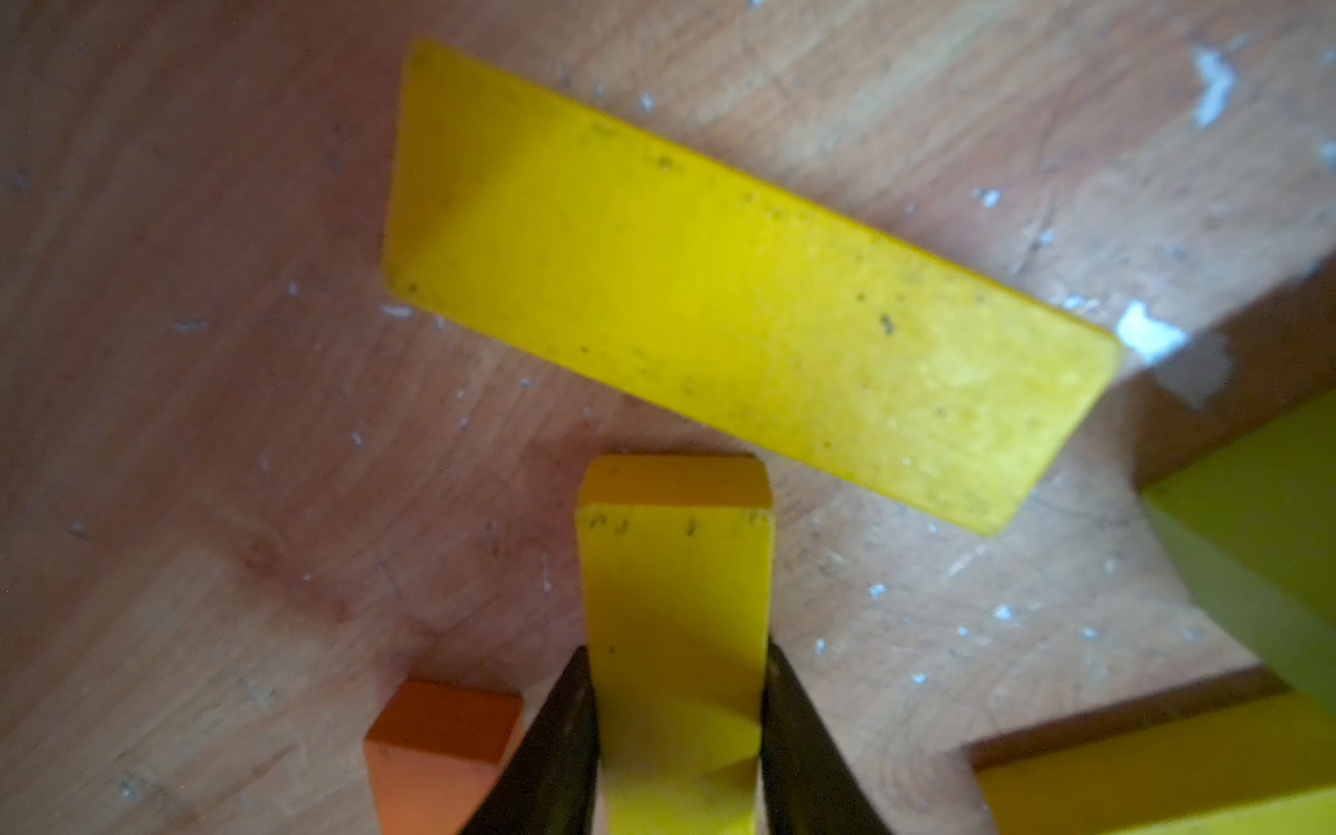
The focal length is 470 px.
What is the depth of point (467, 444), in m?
0.084
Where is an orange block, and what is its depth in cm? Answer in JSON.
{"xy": [442, 737], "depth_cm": 9.4}
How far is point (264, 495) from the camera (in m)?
0.092
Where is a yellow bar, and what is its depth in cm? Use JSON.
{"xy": [675, 523], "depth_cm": 6.7}
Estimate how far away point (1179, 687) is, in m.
0.086
